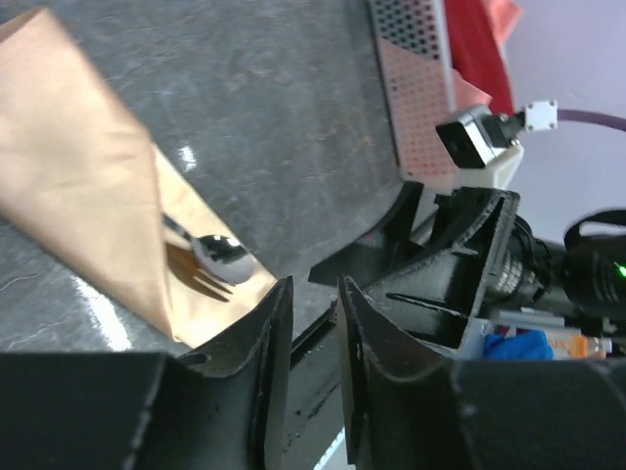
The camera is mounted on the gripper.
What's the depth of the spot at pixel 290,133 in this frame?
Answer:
38.3 centimeters.
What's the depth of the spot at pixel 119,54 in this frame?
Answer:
25.6 centimeters.
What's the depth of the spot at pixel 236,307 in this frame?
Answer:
30.6 centimeters.
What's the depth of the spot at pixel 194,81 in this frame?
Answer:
29.9 centimeters.
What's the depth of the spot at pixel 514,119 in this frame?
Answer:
25.8 centimeters.
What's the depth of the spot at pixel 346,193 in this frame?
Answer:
45.6 centimeters.
